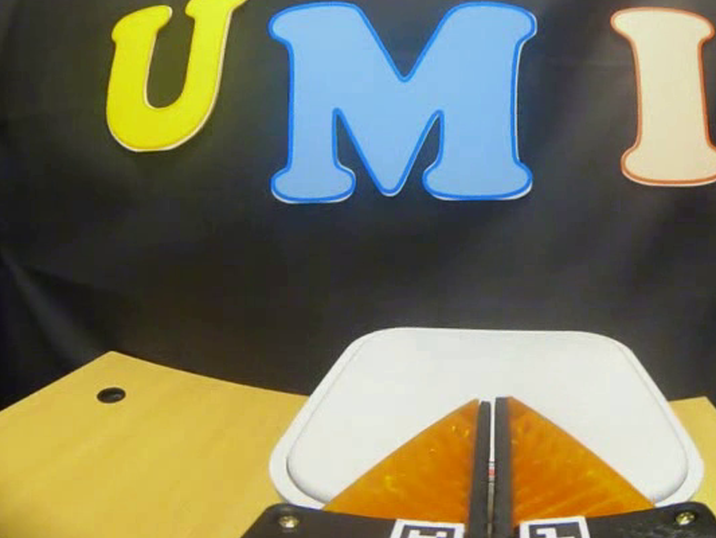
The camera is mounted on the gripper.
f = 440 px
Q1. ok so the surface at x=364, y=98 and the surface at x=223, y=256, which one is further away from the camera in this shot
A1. Comparing how far the surface at x=364, y=98 and the surface at x=223, y=256 are from the camera, the farther is the surface at x=223, y=256.

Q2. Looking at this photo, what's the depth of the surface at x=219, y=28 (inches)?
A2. The scene depth at the surface at x=219, y=28 is 20.6 inches.

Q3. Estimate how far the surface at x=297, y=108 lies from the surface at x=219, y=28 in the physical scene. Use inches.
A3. As the crow flies, the surface at x=219, y=28 to the surface at x=297, y=108 is 8.4 inches.

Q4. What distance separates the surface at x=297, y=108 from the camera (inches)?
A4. In this image, the depth of the surface at x=297, y=108 is roughly 20.6 inches.

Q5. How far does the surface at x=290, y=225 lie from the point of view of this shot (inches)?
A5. In this image, the depth of the surface at x=290, y=225 is roughly 22.7 inches.

